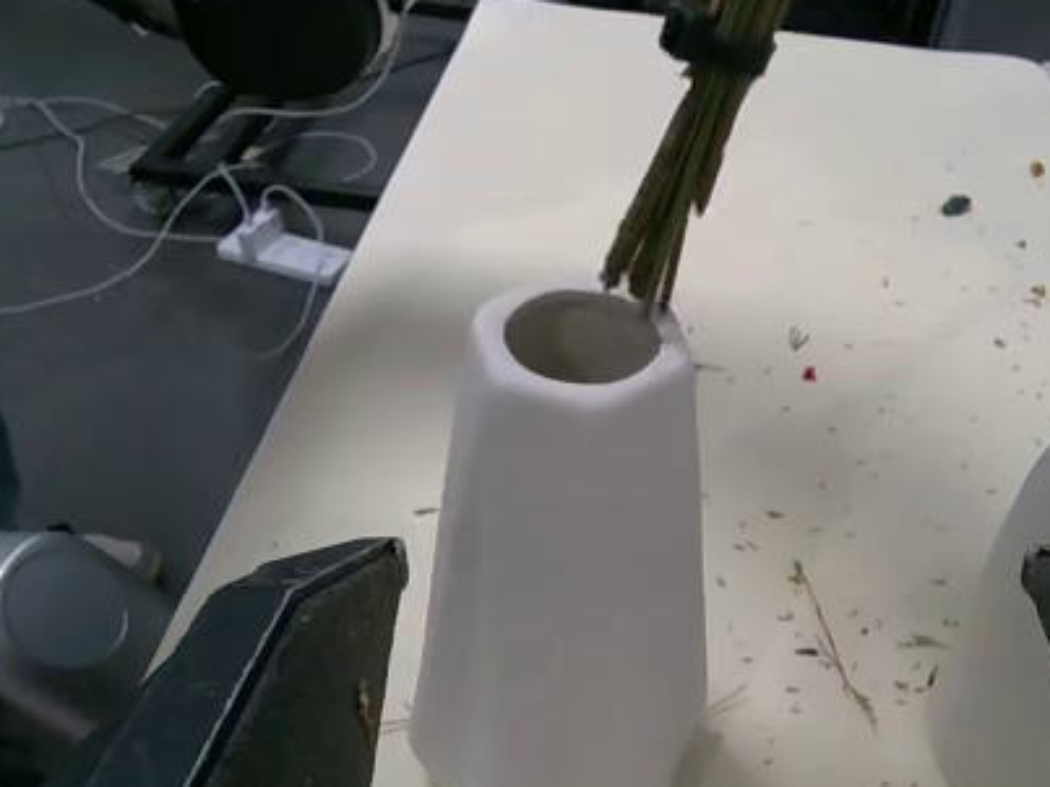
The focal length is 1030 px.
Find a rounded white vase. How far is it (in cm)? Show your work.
Pixel: (558, 704)
Endpoints: (436, 559), (702, 597)
Size in pixels = sqrt((702 - 436)**2 + (597 - 559)**2) = 269 px
True size ~ 5.7 cm
Depth = focal length * true size / size in pixels = 1030 * 5.7 / 269 = 21.8 cm
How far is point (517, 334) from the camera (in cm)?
19.5
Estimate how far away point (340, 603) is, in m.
0.083
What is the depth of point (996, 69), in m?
0.697
